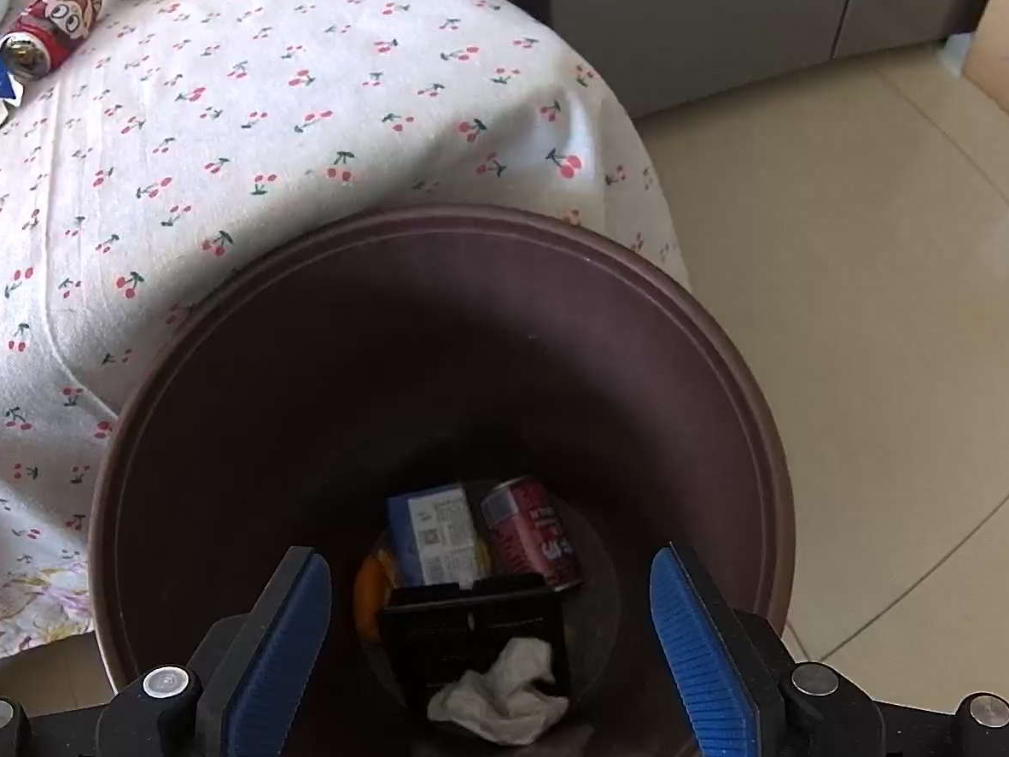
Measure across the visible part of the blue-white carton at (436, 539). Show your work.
Real size: about 5.8 cm
Edge pixels: (393, 548), (478, 532)
Size in pixels = sqrt((478 - 393)^2 + (548 - 532)^2) = 86 px
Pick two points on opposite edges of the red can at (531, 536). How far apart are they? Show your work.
Real size: about 4.7 cm
Edge pixels: (497, 553), (561, 523)
Size in pixels = sqrt((561 - 497)^2 + (553 - 523)^2) = 71 px
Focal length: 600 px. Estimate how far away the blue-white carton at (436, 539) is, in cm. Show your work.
Depth = focal length * real size / size in pixels = 600 * 5.8 / 86 = 40.5 cm
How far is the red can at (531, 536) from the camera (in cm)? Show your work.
Depth = focal length * real size / size in pixels = 600 * 4.7 / 71 = 39.7 cm
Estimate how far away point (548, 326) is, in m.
0.280
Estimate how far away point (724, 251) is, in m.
0.472
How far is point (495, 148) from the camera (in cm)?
23.5
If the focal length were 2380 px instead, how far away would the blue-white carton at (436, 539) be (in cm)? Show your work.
Depth = focal length * real size / size in pixels = 2380 * 5.8 / 86 = 160.5 cm
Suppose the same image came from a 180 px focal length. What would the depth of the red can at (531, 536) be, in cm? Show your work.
Depth = focal length * real size / size in pixels = 180 * 4.7 / 71 = 11.9 cm
